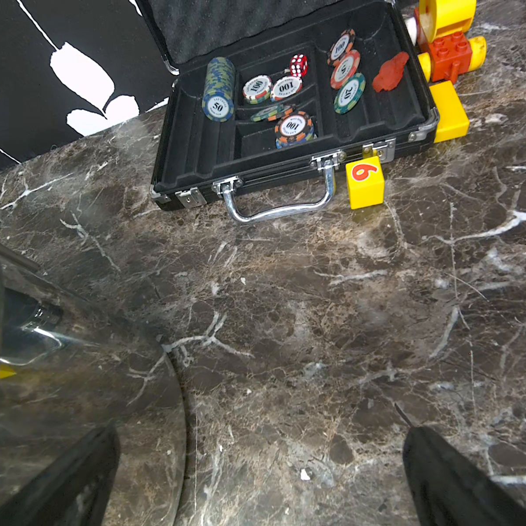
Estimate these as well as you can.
Prompt: Which is closest to the pincers, the yellow cube at (364, 174) or the yellow numbered block at (452, 126)?
Response: The yellow cube.

